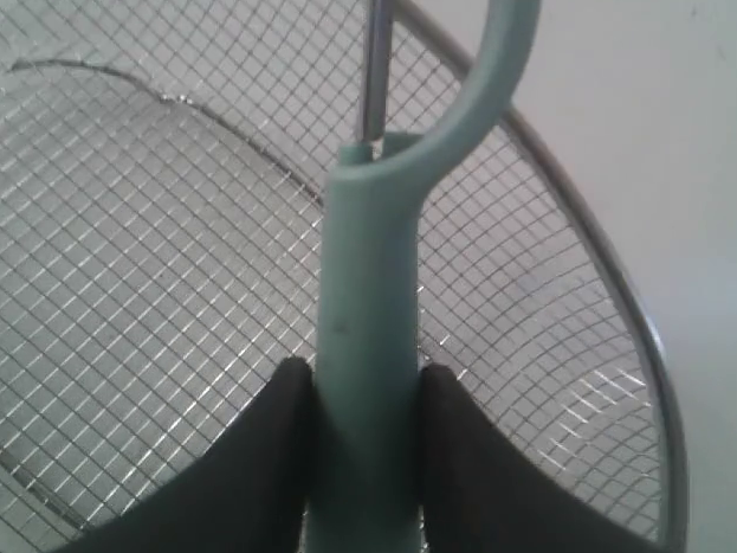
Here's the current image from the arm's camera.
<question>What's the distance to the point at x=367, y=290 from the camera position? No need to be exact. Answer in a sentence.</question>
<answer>The point at x=367, y=290 lies at roughly 4 inches from the camera.</answer>
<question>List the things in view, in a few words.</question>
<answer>Green looped handle, metal rod, rimmed wire mesh, dark gripper fingers</answer>
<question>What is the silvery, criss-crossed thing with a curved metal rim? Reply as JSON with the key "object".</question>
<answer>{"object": "wire mesh strainer or basket"}</answer>
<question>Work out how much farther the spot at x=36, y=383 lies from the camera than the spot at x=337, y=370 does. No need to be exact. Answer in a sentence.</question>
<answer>Behind the spot at x=337, y=370, at a greater camera distance, sits the spot at x=36, y=383, by 3 inches.</answer>
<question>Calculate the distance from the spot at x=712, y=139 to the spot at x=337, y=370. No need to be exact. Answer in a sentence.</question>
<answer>The straight-line distance between the spot at x=712, y=139 and the spot at x=337, y=370 is 10 inches.</answer>
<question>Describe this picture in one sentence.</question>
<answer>Dark gripper fingers at the bottom edge hold a pale green handle with a loop at its end, in front of a round wire mesh with a metal rim, against a plain pale background.</answer>
